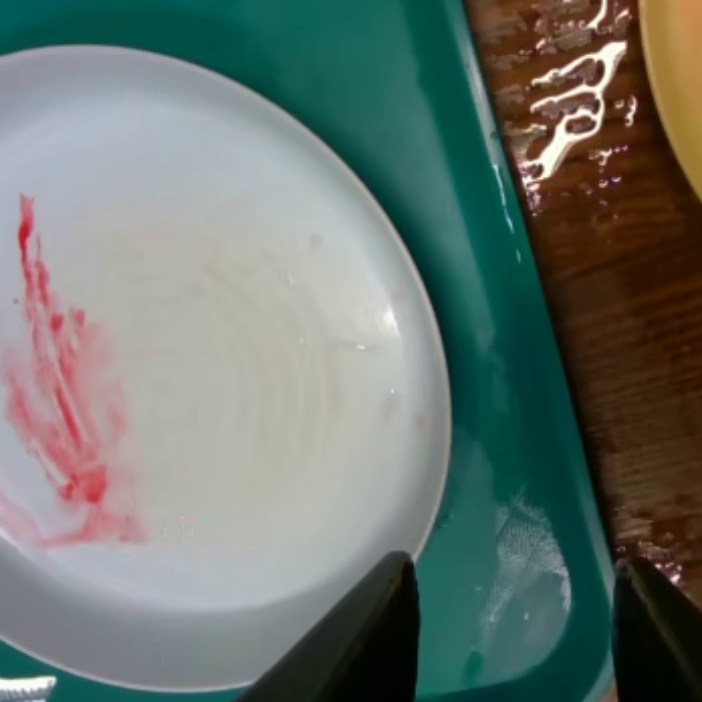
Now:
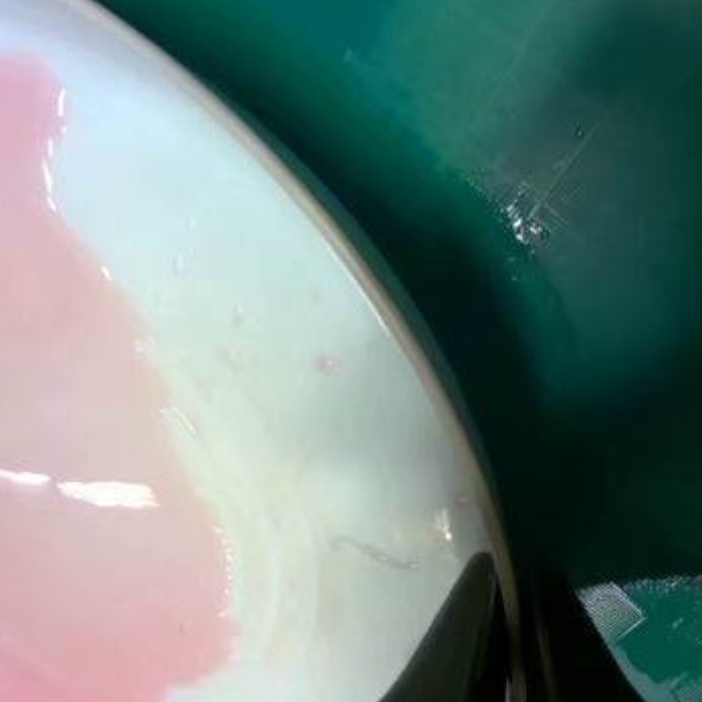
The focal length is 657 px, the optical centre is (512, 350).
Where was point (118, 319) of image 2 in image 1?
[145, 278]
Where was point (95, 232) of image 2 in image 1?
[132, 233]
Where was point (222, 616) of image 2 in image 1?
[213, 448]
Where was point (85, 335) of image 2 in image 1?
[125, 292]
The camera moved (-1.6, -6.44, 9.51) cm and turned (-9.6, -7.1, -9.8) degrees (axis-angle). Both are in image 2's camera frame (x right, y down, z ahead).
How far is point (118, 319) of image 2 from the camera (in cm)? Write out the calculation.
In image 1: (145, 278)
Lens distortion: small
With the camera's turn undone = (145, 278) rotated by (9.6, 7.1, 9.8) degrees = (259, 117)
Shift in y = 117 − 319 = -202 px
Pixels from centre = 117 − 350 = -233 px
Depth = (focal length × move down − pixels from centre × move ahead) ÷ shift = (657 × (-6.44) − (-233) × 9.51) ÷ (-202) = (-4231.08 − (-2215.83)) ÷ (-202) = -2015.25 ÷ (-202) = 10.0 cm
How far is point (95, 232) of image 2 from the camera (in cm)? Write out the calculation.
In image 1: (132, 233)
Lens distortion: small
With the camera's turn undone = (132, 233) rotated by (9.6, 7.1, 9.8) degrees = (251, 69)
Shift in y = 69 − 232 = -163 px
Pixels from centre = 69 − 350 = -281 px
Depth = (focal length × move down − pixels from centre × move ahead) ÷ shift = (657 × (-6.44) − (-281) × 9.51) ÷ (-163) = (-4231.08 − (-2672.31)) ÷ (-163) = -1558.77 ÷ (-163) = 9.6 cm
